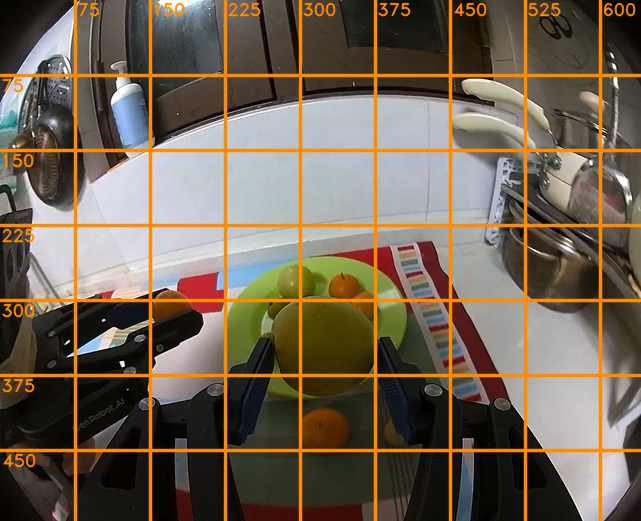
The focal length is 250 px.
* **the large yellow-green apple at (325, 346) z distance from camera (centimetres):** 9
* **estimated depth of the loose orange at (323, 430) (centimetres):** 17
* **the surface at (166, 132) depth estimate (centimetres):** 32
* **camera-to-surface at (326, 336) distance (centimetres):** 9
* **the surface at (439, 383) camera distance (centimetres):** 22
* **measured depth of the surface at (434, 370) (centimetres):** 23
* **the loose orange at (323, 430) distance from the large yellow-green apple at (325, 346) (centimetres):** 12
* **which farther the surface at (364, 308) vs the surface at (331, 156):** surface at (331, 156)
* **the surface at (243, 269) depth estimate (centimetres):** 39
